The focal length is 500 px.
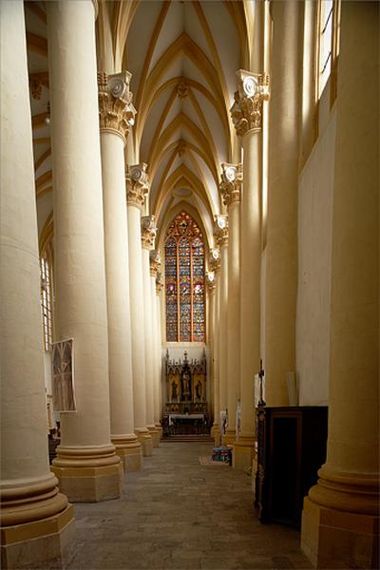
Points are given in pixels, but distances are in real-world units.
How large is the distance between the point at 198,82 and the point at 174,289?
16.5 meters

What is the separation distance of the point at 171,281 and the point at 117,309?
915 inches

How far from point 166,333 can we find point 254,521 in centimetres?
2715

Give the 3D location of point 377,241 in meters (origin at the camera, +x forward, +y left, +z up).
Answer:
(4.59, -1.74, 0.40)

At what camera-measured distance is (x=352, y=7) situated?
15.5ft

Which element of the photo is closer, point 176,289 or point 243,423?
point 243,423

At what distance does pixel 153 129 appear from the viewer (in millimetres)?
22391

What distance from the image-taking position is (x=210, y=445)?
75.2ft

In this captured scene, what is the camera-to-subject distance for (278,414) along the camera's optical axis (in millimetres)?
7176

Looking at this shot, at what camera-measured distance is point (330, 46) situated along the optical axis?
8.62m

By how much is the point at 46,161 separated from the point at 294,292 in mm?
16796

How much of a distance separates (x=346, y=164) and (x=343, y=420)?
8.02 ft

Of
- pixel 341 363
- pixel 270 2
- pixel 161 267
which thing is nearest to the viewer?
pixel 341 363

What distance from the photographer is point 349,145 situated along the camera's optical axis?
187 inches

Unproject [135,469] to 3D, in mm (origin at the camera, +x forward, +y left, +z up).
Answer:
(12484, 1377, -4658)

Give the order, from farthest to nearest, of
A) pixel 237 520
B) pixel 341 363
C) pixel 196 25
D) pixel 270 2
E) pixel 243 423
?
pixel 196 25
pixel 243 423
pixel 270 2
pixel 237 520
pixel 341 363

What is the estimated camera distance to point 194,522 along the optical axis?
22.9 feet

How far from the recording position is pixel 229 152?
20.2 metres

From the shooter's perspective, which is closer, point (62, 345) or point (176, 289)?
point (62, 345)

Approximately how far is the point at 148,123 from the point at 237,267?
28.9 ft

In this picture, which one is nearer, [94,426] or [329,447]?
[329,447]

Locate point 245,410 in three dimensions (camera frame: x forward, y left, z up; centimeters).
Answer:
(1316, -148, -335)

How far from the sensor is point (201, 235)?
114 ft
